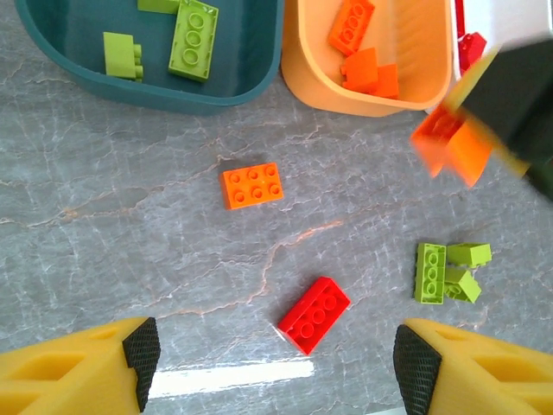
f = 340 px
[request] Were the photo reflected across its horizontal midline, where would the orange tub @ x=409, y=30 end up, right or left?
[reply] right
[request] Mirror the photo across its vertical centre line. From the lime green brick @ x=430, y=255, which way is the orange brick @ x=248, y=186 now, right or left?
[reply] right
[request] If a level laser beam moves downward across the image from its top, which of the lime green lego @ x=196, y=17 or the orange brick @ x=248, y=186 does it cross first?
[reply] the lime green lego
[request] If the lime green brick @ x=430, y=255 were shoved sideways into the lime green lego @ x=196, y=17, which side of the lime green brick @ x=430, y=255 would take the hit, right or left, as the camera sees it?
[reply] left
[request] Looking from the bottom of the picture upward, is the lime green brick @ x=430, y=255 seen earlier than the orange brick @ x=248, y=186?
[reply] yes
